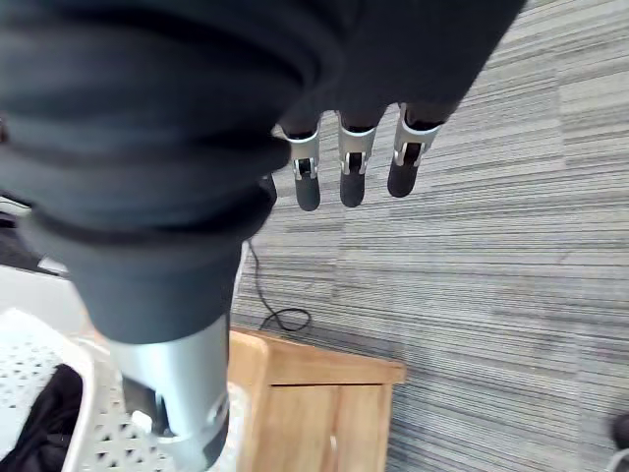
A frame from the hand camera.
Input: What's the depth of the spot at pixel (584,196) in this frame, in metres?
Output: Looks like 0.499 m.
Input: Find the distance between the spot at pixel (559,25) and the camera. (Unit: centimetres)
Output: Estimated at 59.9 cm.
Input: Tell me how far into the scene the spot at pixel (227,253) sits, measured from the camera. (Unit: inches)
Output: 2.2 in or so.
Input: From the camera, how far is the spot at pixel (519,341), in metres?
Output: Somewhere near 0.493 m.
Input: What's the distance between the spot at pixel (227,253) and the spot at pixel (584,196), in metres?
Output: That's roughly 0.652 m.
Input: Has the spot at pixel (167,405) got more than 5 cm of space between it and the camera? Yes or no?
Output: Yes.
